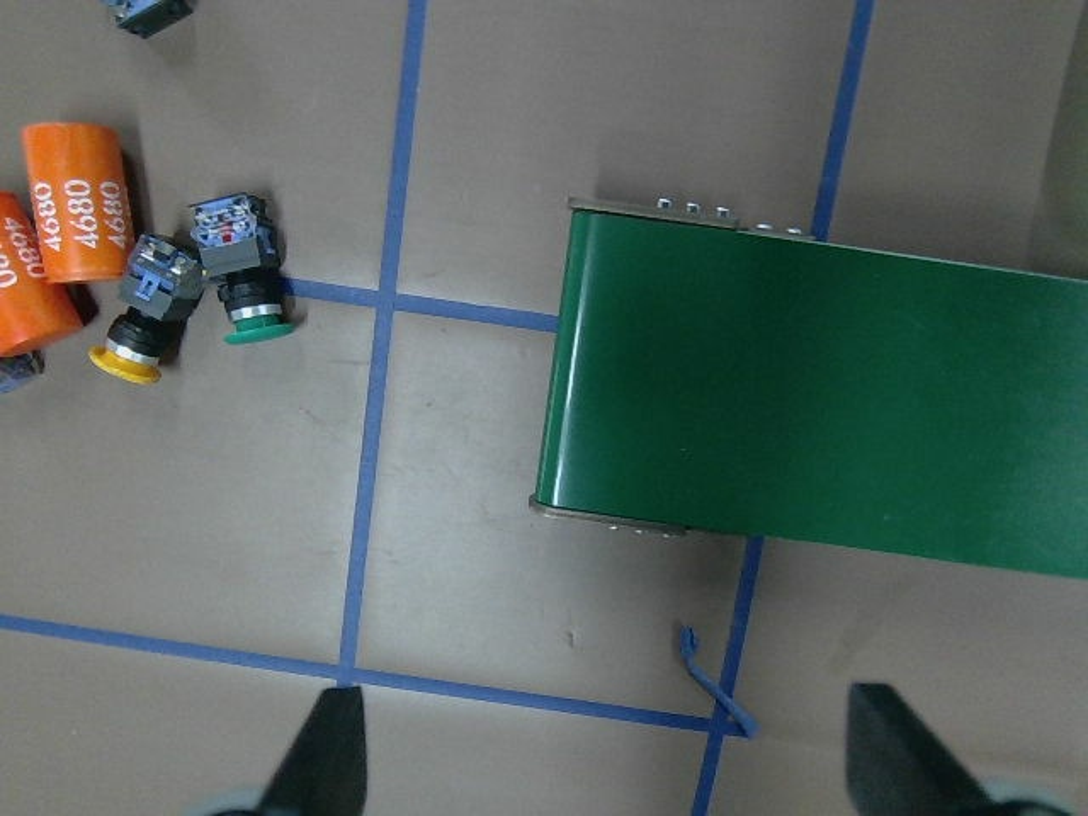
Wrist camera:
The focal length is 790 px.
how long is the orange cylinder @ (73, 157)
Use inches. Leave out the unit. 3.2
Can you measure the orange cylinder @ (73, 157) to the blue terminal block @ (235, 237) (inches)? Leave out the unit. 3.5
